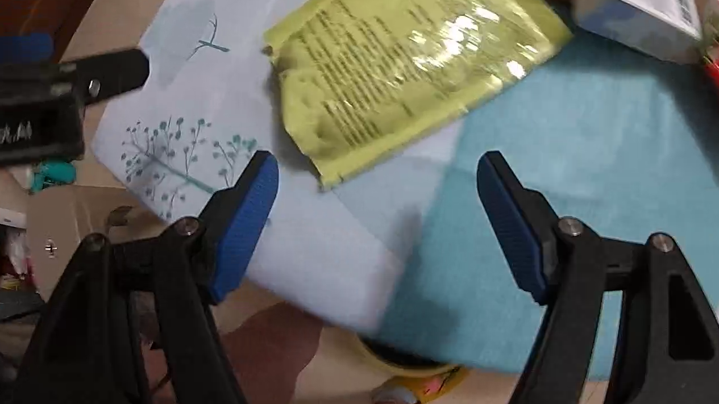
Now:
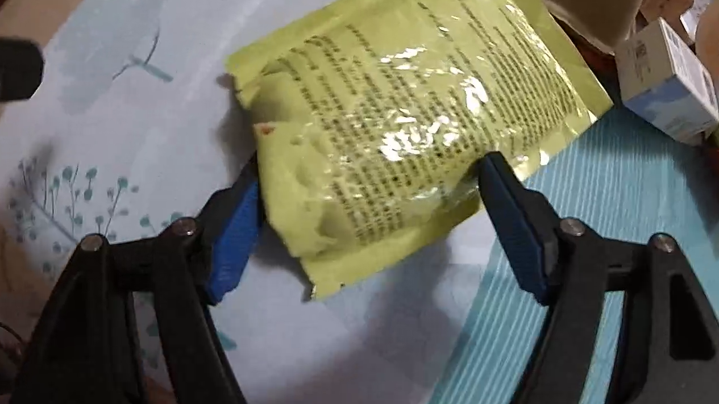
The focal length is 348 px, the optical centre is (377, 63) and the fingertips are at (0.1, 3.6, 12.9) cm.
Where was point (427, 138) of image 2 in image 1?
[390, 70]
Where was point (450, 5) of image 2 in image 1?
out of view
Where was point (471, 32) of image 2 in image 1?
out of view
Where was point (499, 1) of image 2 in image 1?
out of view
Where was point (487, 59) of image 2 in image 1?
[442, 8]
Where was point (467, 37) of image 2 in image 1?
out of view
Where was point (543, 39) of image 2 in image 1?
out of view
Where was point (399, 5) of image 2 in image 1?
out of view
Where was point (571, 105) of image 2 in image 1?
[527, 37]
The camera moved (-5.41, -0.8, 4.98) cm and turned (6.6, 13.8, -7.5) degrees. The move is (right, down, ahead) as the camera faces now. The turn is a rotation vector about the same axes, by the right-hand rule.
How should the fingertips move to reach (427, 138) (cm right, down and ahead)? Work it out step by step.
Same point in image 1: (390, 70)
Lens distortion: small
Without the rotation = (390, 70) rotated by (-6.6, -13.8, 7.5) degrees = (301, 107)
Parallax in x = 301 - 427 = -126 px
Pixels from centre = 301 - 377 = -76 px
Depth = (focal length * move right - pixels from centre * move ahead) / parallax = (348 * (-5.41) - (-76) * 4.98) / (-126) = (-1882.68 - (-378.48)) / (-126) = -1504.2 / (-126) = 11.9 cm
Right of the camera = (x - centre x) * depth / focal length = (427 - 377) * 11.9 / 348 = 1.7 cm
Down from the camera = (y - centre y) * depth / focal length = (138 - 63) * 11.9 / 348 = 2.6 cm
From the fingertips = (right, down, depth) - fingertips = (1.7, 2.6, 11.9) - (0.1, 3.6, 12.9) = (1.6, -1.0, -1.0) cm
Between the fingers? maybe
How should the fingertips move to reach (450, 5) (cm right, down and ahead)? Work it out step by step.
Same point in image 1: out of view, so can't triangulate
Depth: about 14.3 cm
Right of the camera = (x - centre x) * depth / focal length = (450 - 377) * 14.3 / 348 = 3.0 cm
Down from the camera = (y - centre y) * depth / focal length = (5 - 63) * 14.3 / 348 = -2.4 cm
From the fingertips = (right, down, depth) - fingertips = (3.0, -2.4, 14.3) - (0.1, 3.6, 12.9) = (2.9, -6.0, 1.4) cm
Between the fingers? no
